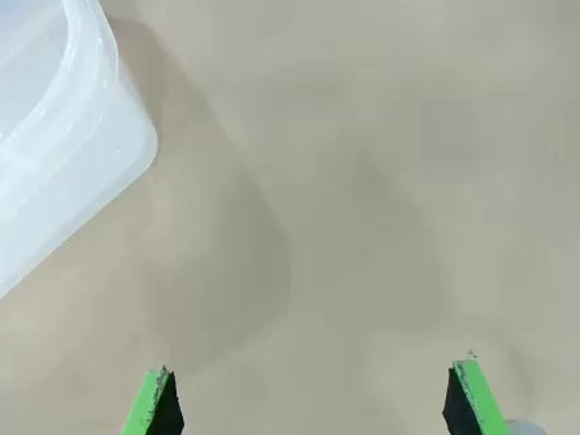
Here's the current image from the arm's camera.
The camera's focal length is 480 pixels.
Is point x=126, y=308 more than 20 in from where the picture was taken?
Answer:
No.
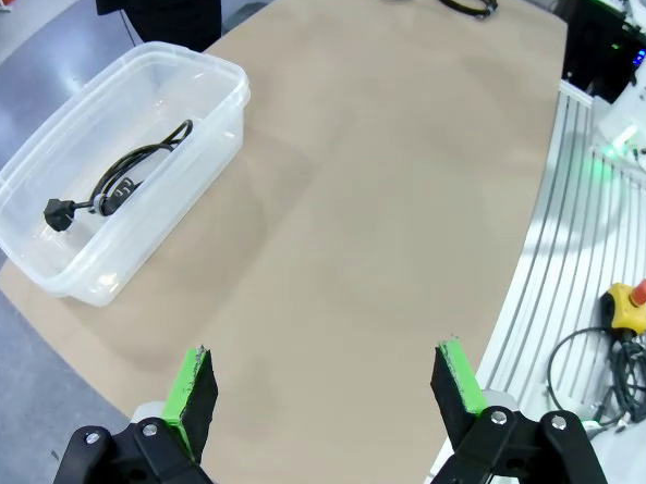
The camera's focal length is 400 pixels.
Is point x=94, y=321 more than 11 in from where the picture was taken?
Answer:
Yes.
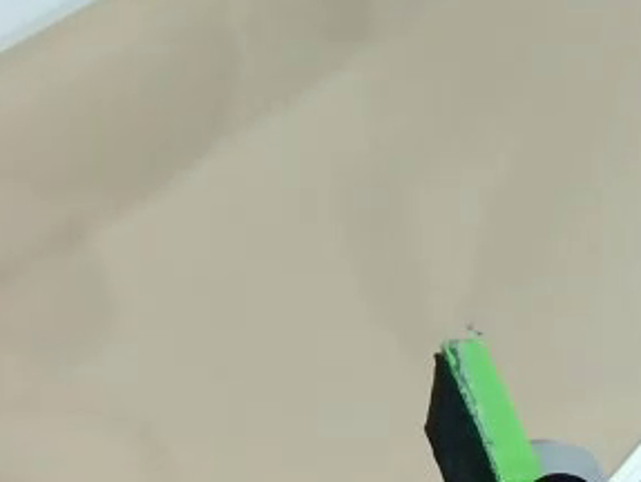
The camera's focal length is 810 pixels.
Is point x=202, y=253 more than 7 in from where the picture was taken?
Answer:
Yes.
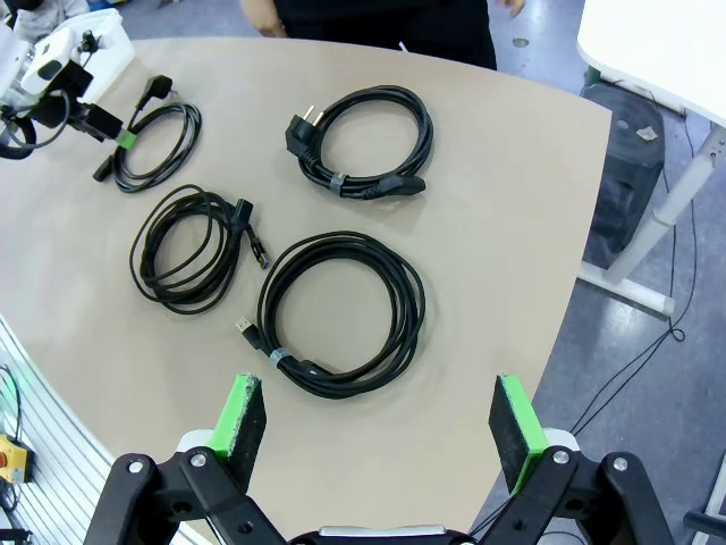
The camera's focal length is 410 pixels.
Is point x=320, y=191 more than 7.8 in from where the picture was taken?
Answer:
Yes.
